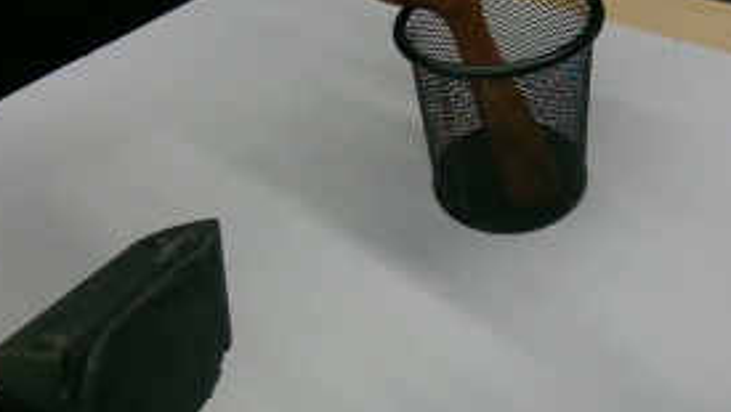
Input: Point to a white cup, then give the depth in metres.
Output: I can't see the white cup here.
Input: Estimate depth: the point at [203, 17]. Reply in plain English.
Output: Depth: 0.524 m.
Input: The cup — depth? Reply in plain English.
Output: The cup sits about 0.232 m away.
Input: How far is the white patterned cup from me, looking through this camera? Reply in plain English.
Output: This image doesn't seem to have a white patterned cup in it.
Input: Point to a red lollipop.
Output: I don't see any red lollipop in this image.
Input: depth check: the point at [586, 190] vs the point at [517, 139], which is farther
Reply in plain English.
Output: The point at [586, 190] is the more distant one.
